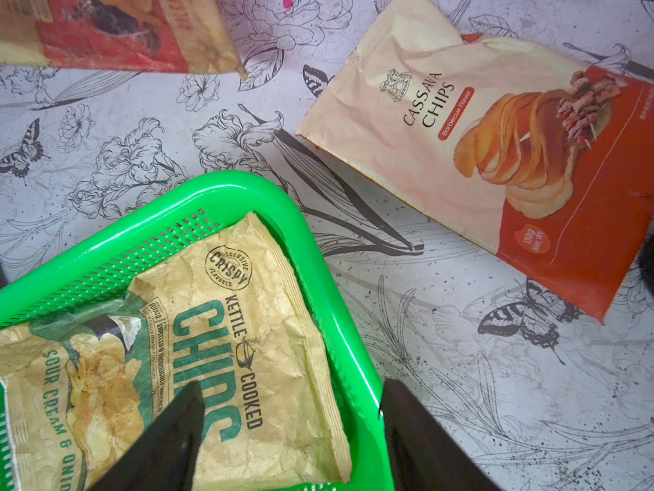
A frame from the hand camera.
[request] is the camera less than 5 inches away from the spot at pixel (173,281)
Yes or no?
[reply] No.
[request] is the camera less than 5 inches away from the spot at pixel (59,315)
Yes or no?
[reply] No.
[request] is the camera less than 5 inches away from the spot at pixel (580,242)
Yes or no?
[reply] No.
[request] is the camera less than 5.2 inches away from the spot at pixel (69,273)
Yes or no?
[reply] No.
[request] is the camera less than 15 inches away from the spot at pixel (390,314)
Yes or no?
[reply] Yes.
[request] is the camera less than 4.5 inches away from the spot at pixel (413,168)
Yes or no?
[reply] No.
